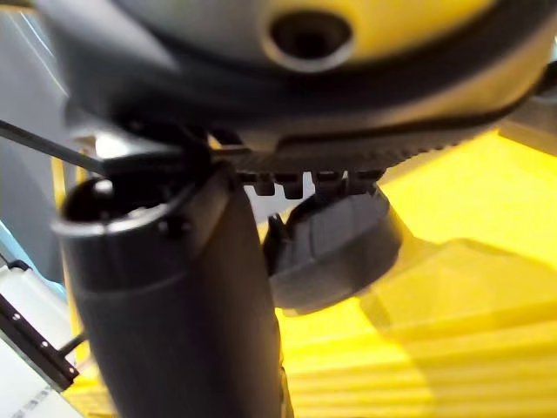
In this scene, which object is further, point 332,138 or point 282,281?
point 282,281

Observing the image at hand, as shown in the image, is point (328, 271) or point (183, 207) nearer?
point (183, 207)

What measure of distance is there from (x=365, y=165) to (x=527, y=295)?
13.1 centimetres

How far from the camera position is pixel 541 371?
112 millimetres

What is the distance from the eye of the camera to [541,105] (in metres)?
0.171

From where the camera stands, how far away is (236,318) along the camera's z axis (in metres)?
0.063

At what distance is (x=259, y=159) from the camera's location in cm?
6.7

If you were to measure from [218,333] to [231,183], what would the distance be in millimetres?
35

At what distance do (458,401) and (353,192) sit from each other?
11.7 centimetres

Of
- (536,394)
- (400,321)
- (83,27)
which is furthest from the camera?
(400,321)

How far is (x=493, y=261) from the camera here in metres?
0.158

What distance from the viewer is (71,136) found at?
0.061m

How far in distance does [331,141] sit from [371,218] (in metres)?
0.150

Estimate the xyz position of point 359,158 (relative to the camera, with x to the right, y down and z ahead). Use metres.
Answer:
(0.020, -0.015, 0.071)

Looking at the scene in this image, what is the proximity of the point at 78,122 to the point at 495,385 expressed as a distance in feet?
0.619

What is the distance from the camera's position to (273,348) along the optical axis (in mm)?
85

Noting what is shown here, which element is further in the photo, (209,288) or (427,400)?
(427,400)

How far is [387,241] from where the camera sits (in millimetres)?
206

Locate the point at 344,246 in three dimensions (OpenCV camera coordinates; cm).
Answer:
(4.5, 2.4, 19.4)

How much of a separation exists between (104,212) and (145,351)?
29 millimetres

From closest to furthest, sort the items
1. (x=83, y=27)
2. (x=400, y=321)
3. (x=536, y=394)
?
1. (x=83, y=27)
2. (x=536, y=394)
3. (x=400, y=321)

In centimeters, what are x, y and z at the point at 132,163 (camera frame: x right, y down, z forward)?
(-3.1, -1.1, 5.5)

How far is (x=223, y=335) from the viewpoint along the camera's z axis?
5.9 cm
